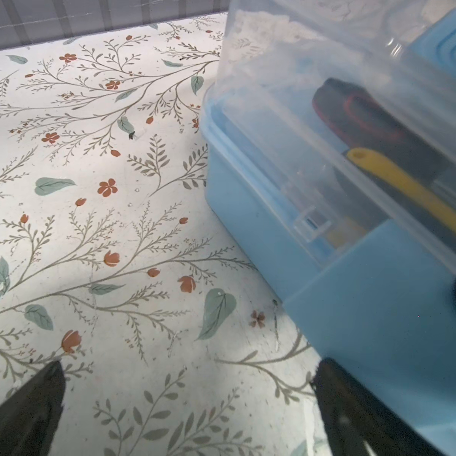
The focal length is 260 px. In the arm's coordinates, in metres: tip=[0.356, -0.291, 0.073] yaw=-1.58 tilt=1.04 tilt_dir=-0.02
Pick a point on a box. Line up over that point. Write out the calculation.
Box: pixel (378, 316)
Going straight down, the gripper lands at: (186, 386)
Error right in the image ≈ 0.059 m
Error up in the image ≈ 0.013 m
Image right, in the arm's axes = (cos(yaw), sin(yaw)) = (cos(-1.58), sin(-1.58)) = (-0.009, -1.000)
Image up, in the arm's axes = (-sin(yaw), cos(yaw)) = (1.000, -0.009)
Move = error right * image right + error up * image up = 0.059 * (-0.009, -1.000) + 0.013 * (1.000, -0.009) = (0.012, -0.059) m
New position = tip + move = (0.356, -0.291) + (0.012, -0.059) = (0.368, -0.350) m
Length of the move = sqrt(0.012^2 + (-0.059)^2) = 0.060 m
Lined up before the move (within 0.02 m)? 0.060 >= 0.02, so no
